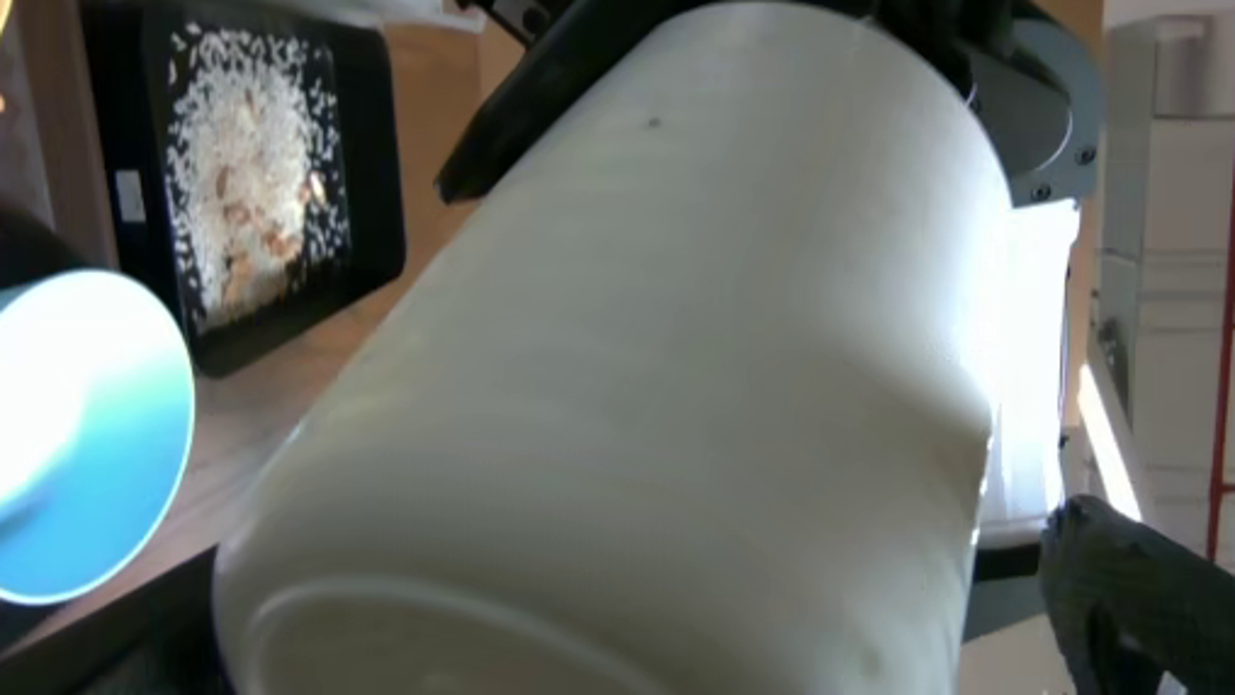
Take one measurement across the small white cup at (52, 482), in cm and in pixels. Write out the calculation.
Actual span ≈ 12.2 cm
Opposite edges: (52, 278), (52, 601)
Span in pixels = 601 - 278 = 323 px
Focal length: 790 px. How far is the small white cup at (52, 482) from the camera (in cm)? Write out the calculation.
Depth = focal length × actual span / span in pixels = 790 × 12.2 / 323 = 29.8 cm
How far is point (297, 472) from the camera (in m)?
0.053
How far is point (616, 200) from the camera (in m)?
0.075
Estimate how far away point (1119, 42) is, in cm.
307.9
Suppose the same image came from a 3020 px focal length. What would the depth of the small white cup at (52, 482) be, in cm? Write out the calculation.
Depth = focal length × actual span / span in pixels = 3020 × 12.2 / 323 = 114.1 cm
